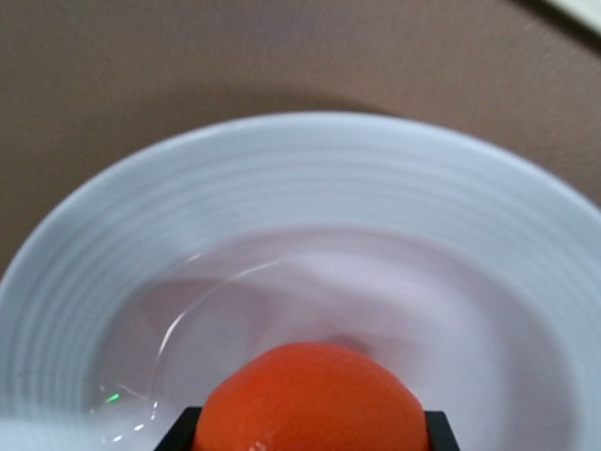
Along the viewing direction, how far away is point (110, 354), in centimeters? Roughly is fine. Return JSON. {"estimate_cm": 17}
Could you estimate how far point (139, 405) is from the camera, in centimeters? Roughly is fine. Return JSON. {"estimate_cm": 18}
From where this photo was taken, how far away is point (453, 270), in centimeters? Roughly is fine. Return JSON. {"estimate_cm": 15}
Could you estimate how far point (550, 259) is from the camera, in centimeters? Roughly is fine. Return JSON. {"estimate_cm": 14}
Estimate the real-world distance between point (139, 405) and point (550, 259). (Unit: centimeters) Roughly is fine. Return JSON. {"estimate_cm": 15}
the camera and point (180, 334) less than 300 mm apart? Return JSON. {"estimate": true}
